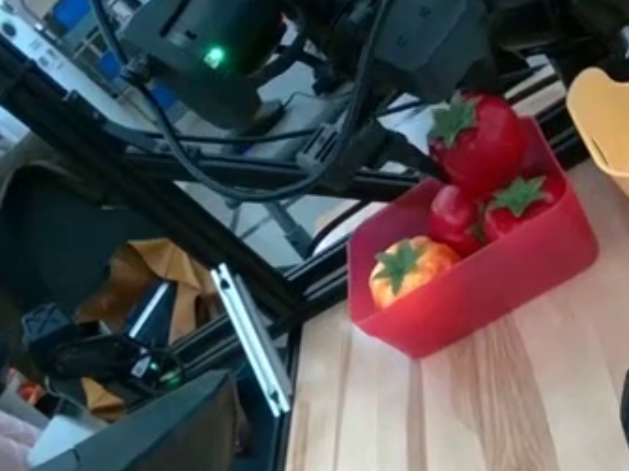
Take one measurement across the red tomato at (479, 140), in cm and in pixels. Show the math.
Real span ≈ 6.1 cm
Endpoints: (444, 167), (515, 114)
Span in the image = √((515 - 444)² + (167 - 114)²) = 89 px
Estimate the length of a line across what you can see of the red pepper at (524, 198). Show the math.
Real span ≈ 6.0 cm
Endpoints: (484, 226), (557, 177)
Span in the image = √((557 - 484)² + (226 - 177)²) = 88 px
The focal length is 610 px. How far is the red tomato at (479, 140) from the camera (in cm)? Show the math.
Distance = focal length · real span / span in the image = 610 · 6.1 / 89 = 41.8 cm
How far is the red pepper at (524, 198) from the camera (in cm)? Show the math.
Distance = focal length · real span / span in the image = 610 · 6.0 / 88 = 41.6 cm
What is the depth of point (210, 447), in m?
0.091
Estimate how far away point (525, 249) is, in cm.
41.4
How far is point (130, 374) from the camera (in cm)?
70.9
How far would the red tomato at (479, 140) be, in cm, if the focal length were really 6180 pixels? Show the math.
Distance = focal length · real span / span in the image = 6180 · 6.1 / 89 = 423.6 cm
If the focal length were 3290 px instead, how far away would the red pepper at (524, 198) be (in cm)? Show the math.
Distance = focal length · real span / span in the image = 3290 · 6.0 / 88 = 224.3 cm
